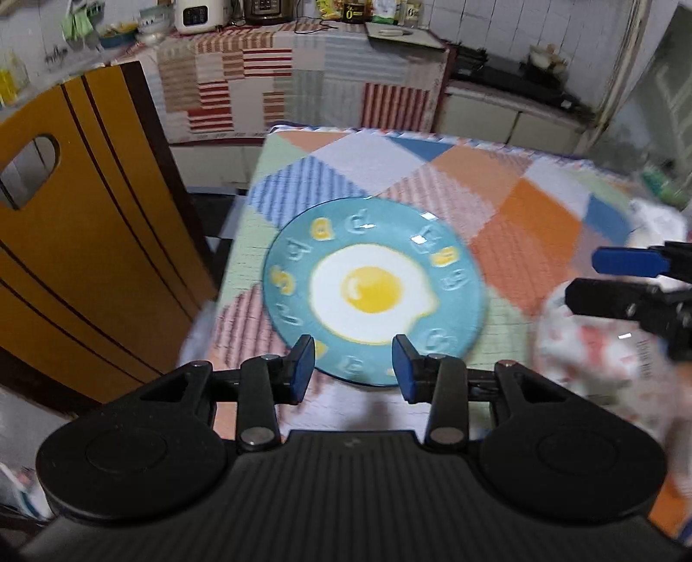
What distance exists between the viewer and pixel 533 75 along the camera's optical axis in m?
1.095

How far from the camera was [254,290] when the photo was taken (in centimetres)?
28.8

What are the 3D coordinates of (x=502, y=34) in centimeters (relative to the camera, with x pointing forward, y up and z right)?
(113.7, 113.1, 74.4)

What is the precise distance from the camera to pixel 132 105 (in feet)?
0.997

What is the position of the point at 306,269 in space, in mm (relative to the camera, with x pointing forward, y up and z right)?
(296, -3, -40)

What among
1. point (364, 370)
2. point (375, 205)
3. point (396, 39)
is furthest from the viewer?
point (396, 39)

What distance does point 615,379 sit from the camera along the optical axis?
0.724ft

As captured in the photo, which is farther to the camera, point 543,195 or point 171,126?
point 171,126

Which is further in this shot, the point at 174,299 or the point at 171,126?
the point at 171,126

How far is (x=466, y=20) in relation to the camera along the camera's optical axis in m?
1.108

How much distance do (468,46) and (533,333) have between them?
1540mm

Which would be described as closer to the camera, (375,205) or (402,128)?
(375,205)

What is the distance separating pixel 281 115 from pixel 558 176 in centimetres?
99.9

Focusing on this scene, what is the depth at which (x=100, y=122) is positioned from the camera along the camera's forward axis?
10.55 inches

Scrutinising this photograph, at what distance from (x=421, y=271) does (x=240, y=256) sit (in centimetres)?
18.0

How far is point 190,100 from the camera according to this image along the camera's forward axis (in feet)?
3.353

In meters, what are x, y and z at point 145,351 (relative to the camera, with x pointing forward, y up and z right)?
(0.386, -0.124, -0.295)

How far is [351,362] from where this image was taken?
240mm

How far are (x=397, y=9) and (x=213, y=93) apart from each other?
0.857 metres

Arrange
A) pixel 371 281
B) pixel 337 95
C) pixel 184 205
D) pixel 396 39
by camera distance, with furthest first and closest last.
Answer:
pixel 337 95
pixel 396 39
pixel 184 205
pixel 371 281

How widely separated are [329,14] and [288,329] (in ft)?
4.603

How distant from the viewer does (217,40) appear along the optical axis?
2.809ft

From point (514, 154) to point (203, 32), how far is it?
4.018 ft
